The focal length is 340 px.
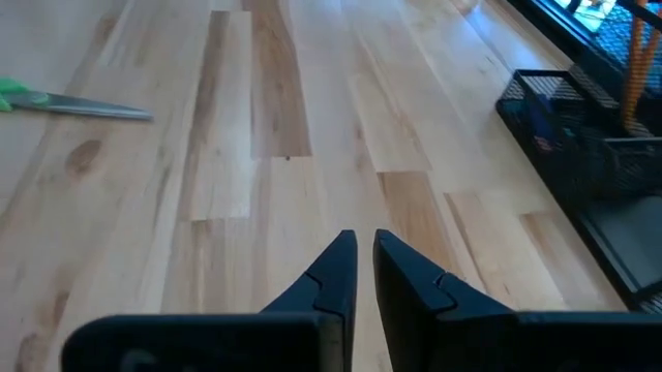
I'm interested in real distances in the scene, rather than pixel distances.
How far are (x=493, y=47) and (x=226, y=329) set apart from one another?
17.28 inches

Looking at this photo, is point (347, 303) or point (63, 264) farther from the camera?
point (63, 264)

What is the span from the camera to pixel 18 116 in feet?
0.780

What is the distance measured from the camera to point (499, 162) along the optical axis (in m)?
0.263

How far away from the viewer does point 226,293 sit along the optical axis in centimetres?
17.6

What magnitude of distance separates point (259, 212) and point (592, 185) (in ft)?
0.708

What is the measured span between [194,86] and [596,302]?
12.70 inches

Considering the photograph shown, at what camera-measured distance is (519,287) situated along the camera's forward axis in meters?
0.197

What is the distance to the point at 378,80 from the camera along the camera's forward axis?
316mm

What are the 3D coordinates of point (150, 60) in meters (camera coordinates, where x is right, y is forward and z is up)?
(-0.167, 0.297, 0.113)

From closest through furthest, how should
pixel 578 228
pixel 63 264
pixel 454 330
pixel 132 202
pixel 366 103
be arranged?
1. pixel 454 330
2. pixel 63 264
3. pixel 132 202
4. pixel 578 228
5. pixel 366 103

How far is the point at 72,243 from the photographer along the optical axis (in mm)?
184

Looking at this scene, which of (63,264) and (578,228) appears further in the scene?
(578,228)

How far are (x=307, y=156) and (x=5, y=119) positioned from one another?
213 mm

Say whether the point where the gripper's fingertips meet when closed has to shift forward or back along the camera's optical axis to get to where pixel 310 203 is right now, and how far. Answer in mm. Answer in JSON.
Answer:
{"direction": "forward", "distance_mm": 109}

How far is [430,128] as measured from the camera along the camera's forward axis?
28.0 centimetres

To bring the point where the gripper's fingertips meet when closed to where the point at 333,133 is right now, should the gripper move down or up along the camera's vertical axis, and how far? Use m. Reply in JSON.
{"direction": "up", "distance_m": 0.061}

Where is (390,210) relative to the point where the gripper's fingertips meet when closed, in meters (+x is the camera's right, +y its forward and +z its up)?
(0.024, 0.113, 0.004)

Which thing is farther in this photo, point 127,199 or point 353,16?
point 353,16

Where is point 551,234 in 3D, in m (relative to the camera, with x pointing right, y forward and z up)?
(0.143, 0.225, -0.031)

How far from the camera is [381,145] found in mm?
260

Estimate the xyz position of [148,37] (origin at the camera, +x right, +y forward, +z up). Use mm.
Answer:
(-182, 320, 144)

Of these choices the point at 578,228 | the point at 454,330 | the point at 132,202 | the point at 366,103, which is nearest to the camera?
the point at 454,330

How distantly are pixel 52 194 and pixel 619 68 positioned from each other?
0.401 m

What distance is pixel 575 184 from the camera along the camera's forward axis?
23.0 centimetres

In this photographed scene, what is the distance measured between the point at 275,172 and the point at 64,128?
6.02 inches

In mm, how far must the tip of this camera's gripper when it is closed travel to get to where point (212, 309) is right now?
105
